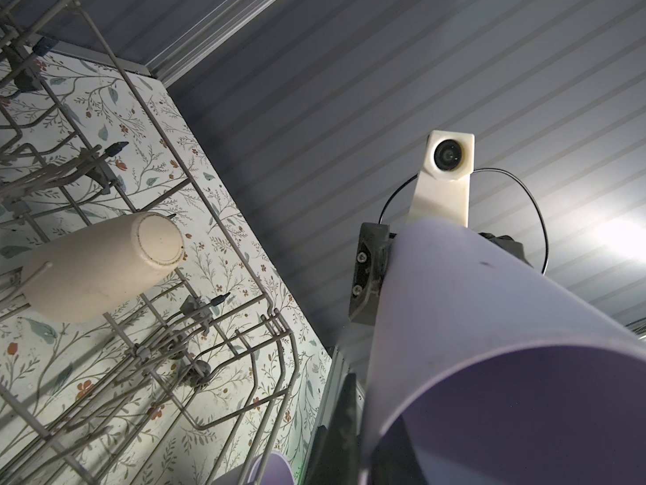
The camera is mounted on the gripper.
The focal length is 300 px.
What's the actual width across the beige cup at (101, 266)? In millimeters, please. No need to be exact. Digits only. 69
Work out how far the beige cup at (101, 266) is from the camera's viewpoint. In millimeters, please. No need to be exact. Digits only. 244
